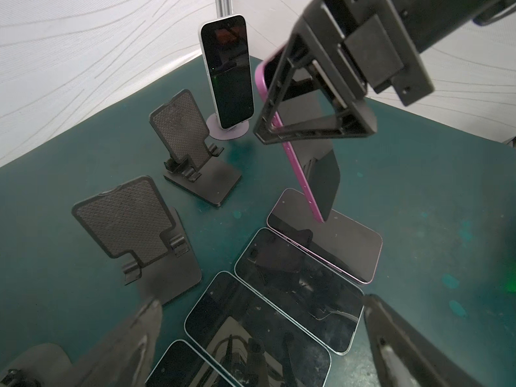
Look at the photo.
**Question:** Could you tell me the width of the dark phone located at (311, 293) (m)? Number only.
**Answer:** 0.069

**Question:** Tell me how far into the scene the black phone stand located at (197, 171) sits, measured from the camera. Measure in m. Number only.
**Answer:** 0.315

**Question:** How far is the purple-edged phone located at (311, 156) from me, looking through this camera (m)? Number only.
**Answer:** 0.200

